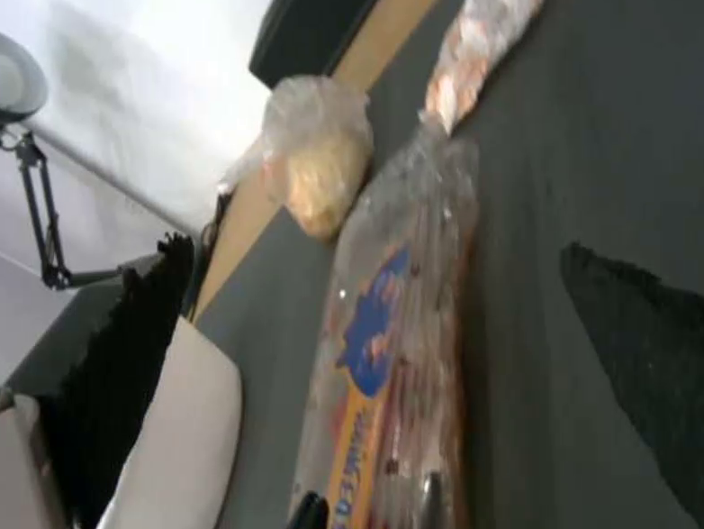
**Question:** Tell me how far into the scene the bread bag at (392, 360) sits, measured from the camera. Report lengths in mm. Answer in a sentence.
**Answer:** It's about 212 mm away.

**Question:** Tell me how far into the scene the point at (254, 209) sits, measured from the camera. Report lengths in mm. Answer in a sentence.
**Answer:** It's about 699 mm away.

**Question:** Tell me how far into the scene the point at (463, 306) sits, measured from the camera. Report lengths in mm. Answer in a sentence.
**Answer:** It's about 223 mm away.

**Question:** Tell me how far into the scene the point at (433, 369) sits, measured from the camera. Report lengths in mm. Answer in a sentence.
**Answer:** It's about 199 mm away.

